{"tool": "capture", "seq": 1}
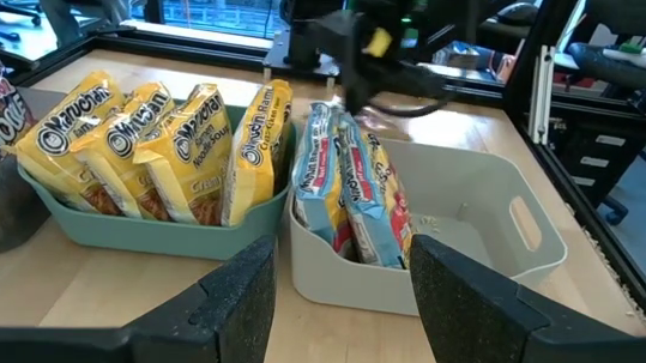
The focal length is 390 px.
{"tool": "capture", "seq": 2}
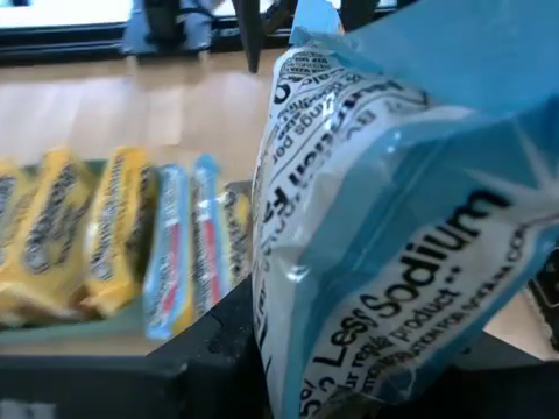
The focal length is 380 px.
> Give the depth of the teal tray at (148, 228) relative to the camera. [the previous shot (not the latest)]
28.9 centimeters.
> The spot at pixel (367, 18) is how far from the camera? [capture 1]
40.5 centimeters.
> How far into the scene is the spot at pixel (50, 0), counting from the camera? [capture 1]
239.4 centimeters.
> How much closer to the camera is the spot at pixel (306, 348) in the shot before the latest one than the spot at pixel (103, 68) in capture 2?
27.3 centimeters.
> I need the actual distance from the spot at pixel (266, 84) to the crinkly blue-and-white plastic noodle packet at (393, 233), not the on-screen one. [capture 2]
51.4 centimeters.
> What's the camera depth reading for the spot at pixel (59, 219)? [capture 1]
28.9 centimeters.
